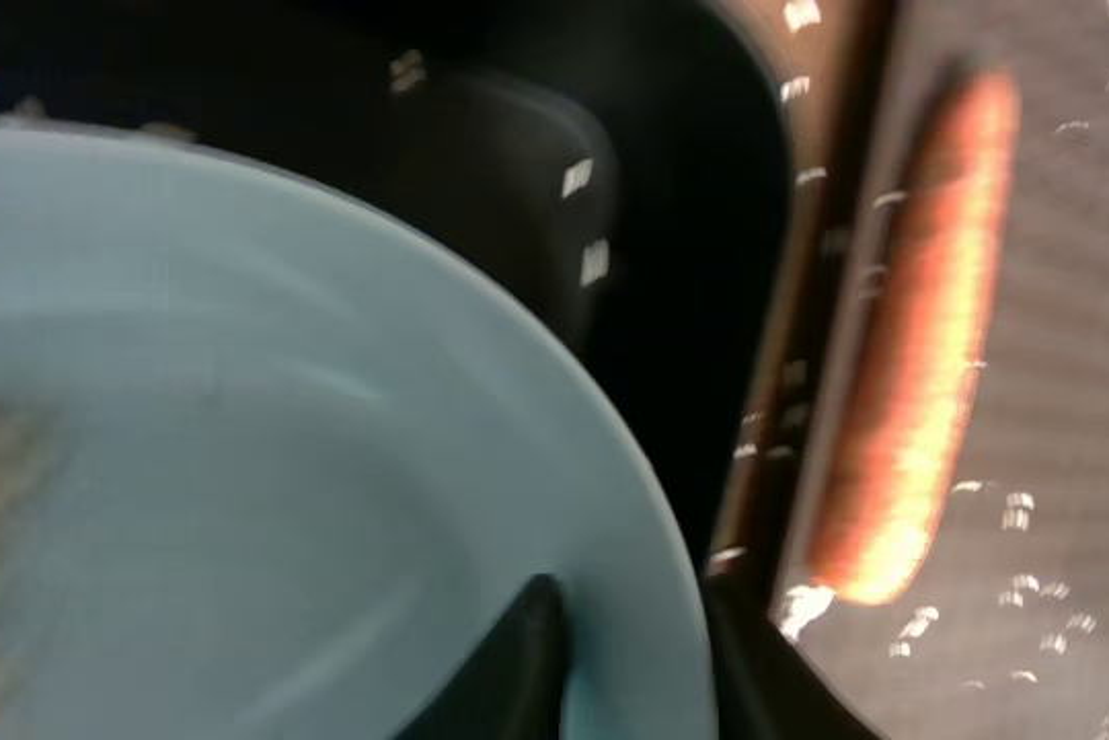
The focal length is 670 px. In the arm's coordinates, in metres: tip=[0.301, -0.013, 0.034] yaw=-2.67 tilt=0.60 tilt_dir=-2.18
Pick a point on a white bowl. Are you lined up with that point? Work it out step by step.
White bowl: at (282, 414)
Where the gripper would land if lowered straight down: (516, 506)
Gap right in the picture: about -0.040 m
Gap up in the picture: about 0.026 m
Picture right, in the arm's axes = (cos(yaw), sin(yaw)) = (cos(-2.67), sin(-2.67)) = (-0.891, -0.454)
Picture up, in the arm's axes = (-sin(yaw), cos(yaw)) = (0.454, -0.891)
Move = gap right * picture right + gap up * picture up = -0.040 * (-0.891, -0.454) + 0.026 * (0.454, -0.891) = (0.047, -0.005) m
New position = tip + move = (0.301, -0.013) + (0.047, -0.005) = (0.348, -0.018) m
Length of the move = sqrt(0.047^2 + (-0.005)^2) = 0.047 m
Lined up (within 0.02 m)? 0.047 >= 0.02, so no
